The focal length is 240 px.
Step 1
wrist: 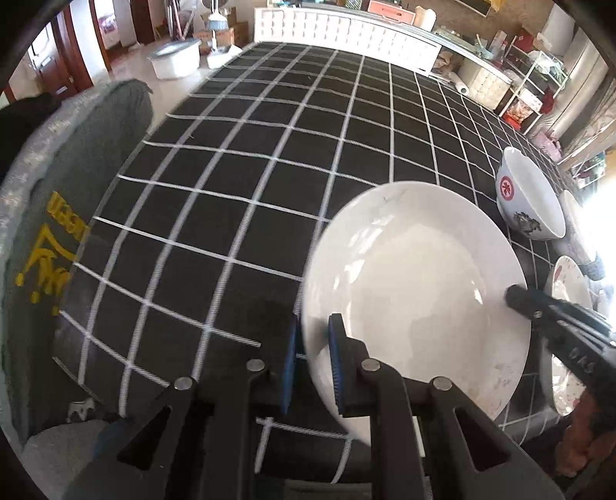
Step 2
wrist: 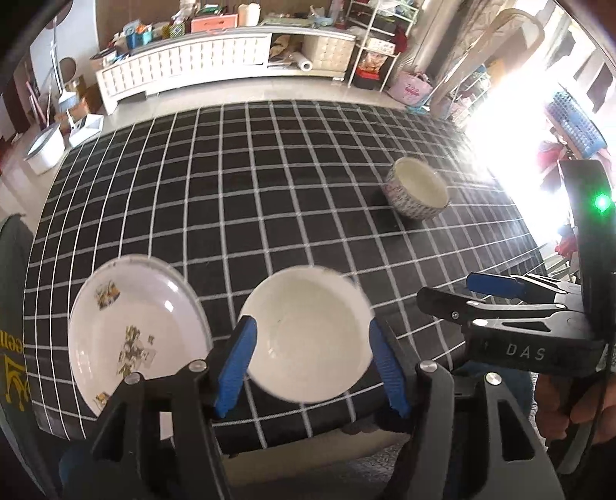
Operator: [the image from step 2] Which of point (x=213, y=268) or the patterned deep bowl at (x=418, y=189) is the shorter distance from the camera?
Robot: point (x=213, y=268)
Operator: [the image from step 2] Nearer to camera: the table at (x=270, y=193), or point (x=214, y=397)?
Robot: point (x=214, y=397)
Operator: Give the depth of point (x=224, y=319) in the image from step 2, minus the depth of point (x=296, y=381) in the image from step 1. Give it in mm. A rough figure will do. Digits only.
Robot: 111
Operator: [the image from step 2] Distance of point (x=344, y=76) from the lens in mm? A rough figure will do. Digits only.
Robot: 1371
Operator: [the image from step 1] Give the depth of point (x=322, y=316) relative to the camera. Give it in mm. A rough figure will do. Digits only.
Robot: 118
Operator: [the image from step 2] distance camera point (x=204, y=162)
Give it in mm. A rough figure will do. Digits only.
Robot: 321
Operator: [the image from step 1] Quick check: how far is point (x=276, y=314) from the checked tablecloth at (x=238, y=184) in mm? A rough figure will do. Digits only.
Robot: 103
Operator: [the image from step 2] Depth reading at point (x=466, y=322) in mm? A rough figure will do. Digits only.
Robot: 111
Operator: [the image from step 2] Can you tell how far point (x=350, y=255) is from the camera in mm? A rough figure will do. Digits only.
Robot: 300
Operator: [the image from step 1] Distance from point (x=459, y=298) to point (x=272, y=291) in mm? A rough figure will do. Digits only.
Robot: 135
